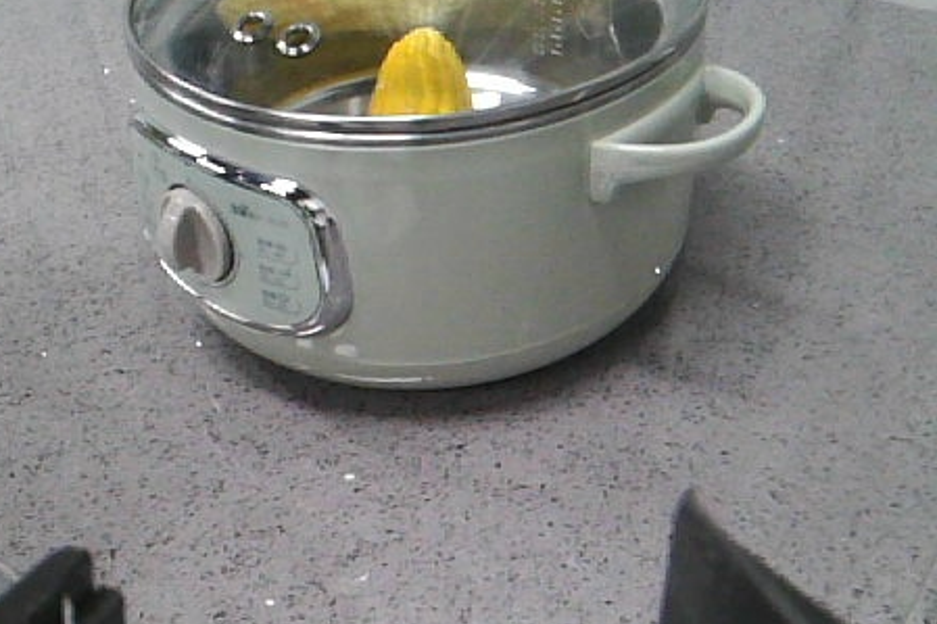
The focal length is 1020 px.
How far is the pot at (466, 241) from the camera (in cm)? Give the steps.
Real span ≈ 23.4 cm
Opposite edges: (134, 122), (760, 122)
Apparent span = 760 - 134 = 626 px
Depth = focal length · real span / apparent span = 1020 · 23.4 / 626 = 38.1 cm
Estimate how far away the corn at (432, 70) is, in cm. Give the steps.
Real span ≈ 3.7 cm
Opposite edges: (379, 72), (464, 69)
Apparent span = √((464 - 379)² + (72 - 69)²) = 85 px
Depth = focal length · real span / apparent span = 1020 · 3.7 / 85 = 44.4 cm
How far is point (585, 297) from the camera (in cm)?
40.2
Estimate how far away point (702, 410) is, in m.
0.424
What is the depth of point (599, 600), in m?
0.361
